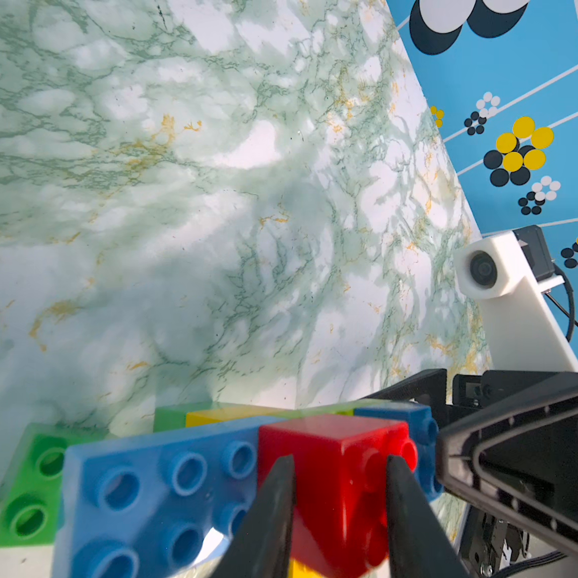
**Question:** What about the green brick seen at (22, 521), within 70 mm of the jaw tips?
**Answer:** Nope

